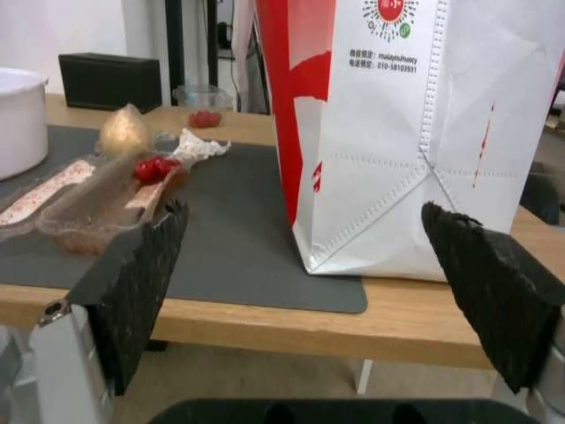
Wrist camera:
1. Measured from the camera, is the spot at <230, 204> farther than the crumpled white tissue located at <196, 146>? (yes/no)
no
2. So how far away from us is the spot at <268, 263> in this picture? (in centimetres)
roughly 30.9 cm
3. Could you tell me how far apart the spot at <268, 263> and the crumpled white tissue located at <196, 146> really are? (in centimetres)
roughly 28.9 cm
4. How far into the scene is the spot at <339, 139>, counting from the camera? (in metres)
roughly 0.266 m
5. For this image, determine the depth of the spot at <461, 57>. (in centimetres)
roughly 24.6 cm
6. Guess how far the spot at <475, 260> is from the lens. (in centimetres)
roughly 9.3 cm
